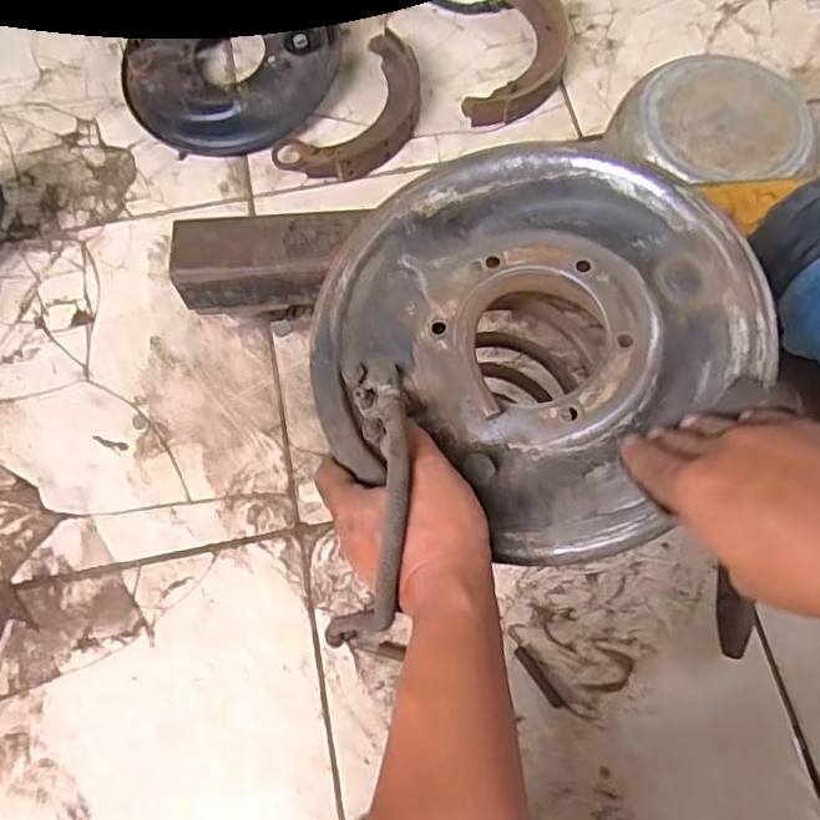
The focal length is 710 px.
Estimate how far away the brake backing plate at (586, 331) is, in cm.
43.1
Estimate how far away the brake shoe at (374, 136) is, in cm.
85.2
